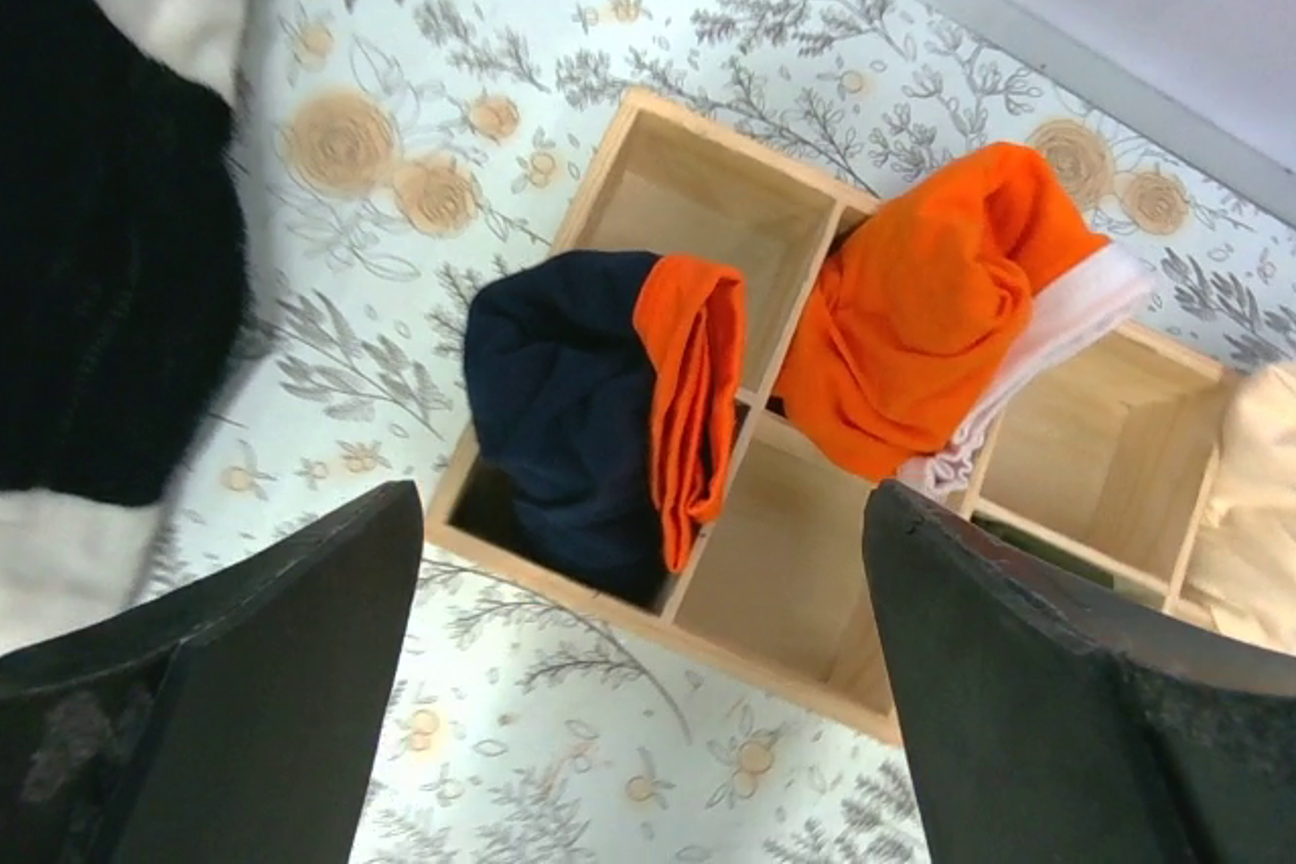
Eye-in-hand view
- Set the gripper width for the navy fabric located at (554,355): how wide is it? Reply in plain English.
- A gripper closing on the navy fabric located at (554,355) needs an opening of about 0.047 meters.
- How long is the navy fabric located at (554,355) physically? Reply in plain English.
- From one end to the other, the navy fabric located at (554,355) is roughly 0.097 meters.
